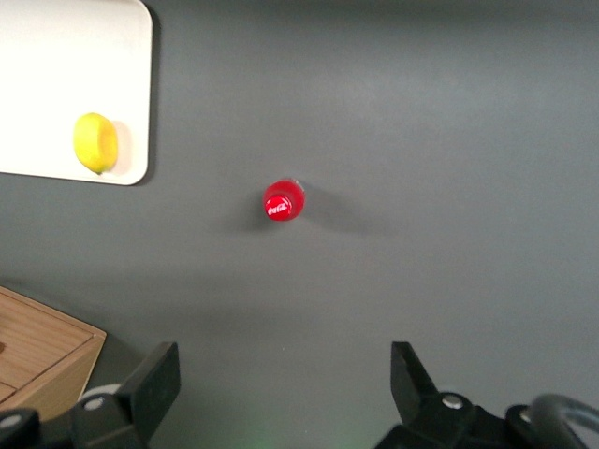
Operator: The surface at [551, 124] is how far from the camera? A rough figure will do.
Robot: It's about 0.54m away.
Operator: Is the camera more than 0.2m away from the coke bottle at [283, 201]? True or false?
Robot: True.
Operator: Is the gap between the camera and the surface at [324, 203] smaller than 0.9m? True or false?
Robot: True.
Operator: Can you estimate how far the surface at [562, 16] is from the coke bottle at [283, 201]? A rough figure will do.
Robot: The distance is about 0.49m.
